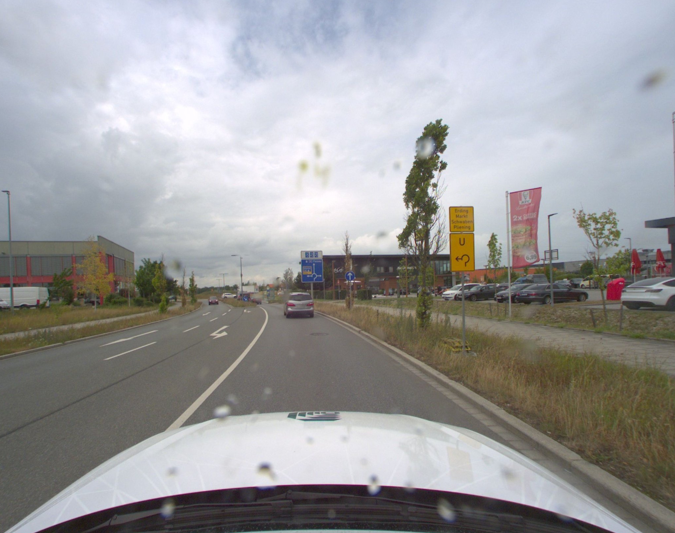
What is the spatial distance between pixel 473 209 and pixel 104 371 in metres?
8.96

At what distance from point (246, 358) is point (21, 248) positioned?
67668 millimetres

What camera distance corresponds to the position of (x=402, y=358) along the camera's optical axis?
7.18m

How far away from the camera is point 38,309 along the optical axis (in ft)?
94.2

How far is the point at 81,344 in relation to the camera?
11.1m

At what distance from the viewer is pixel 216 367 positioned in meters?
6.40

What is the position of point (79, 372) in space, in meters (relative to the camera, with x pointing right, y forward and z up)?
(-5.51, 6.20, -2.22)

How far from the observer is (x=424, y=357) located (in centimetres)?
669

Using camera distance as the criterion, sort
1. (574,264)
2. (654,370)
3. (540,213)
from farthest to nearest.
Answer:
(540,213)
(574,264)
(654,370)

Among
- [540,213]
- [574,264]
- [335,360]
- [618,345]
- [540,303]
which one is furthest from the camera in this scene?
[540,303]

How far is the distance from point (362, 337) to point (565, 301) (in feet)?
70.8

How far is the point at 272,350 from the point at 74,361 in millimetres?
5143

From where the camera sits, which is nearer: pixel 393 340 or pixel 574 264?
pixel 393 340

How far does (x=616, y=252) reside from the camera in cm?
1351

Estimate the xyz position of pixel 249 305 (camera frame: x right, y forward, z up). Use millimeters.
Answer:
(-10698, 37379, -4705)

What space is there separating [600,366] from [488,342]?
108 inches

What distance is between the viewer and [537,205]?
57.6 feet

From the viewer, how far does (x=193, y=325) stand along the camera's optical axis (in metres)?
16.9

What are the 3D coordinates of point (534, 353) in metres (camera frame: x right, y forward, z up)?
(3.95, 6.74, -1.76)

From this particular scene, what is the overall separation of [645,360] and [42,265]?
238 feet

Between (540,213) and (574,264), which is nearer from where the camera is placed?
(574,264)

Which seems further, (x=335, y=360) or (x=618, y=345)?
(x=618, y=345)

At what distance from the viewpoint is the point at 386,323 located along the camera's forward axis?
10447 mm
